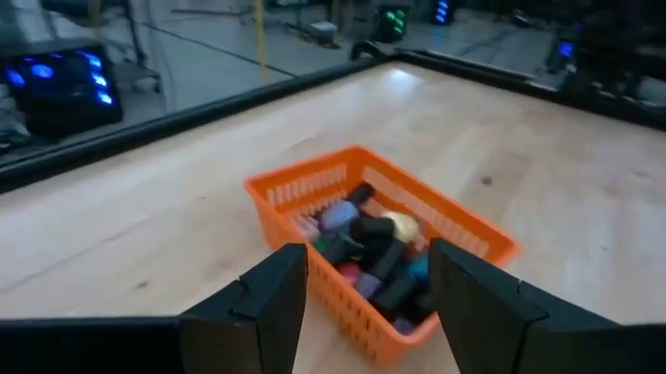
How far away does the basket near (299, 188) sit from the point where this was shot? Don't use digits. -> Twenty-seven centimetres.
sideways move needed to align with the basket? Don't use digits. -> Four centimetres left.
